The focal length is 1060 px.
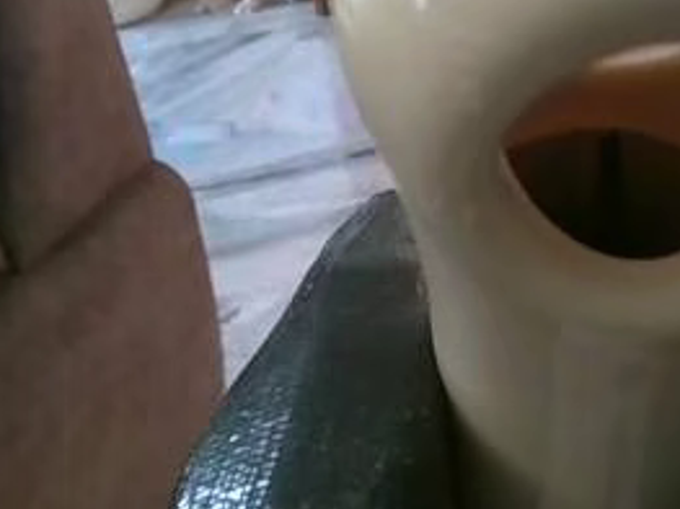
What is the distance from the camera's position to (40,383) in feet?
2.832

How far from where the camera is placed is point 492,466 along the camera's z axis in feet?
0.228

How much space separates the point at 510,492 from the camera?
0.070 metres

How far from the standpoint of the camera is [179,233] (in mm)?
1014

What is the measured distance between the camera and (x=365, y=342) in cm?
7.1

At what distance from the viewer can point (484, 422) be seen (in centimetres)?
6.6

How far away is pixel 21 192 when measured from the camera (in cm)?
85.9

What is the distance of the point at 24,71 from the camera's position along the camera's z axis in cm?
84.7
